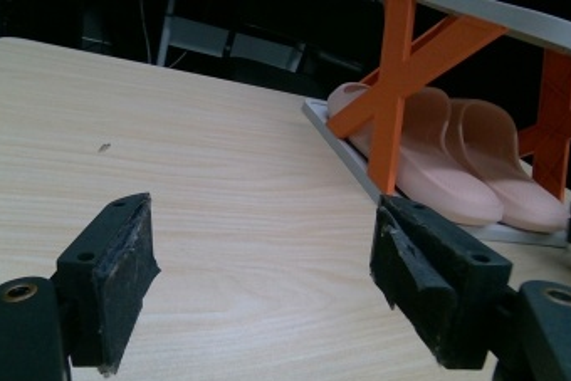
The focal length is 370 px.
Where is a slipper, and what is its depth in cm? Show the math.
Location: (481, 131)
Opposite edges: (452, 99), (555, 230)
Size in the image = √((555 - 452)² + (230 - 99)²) = 167 px
Real size ≈ 16.3 cm
Distance = focal length × real size / size in the image = 370 × 16.3 / 167 = 36.1 cm
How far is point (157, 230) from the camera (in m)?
0.228
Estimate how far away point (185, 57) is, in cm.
202.4
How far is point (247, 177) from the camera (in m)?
0.312
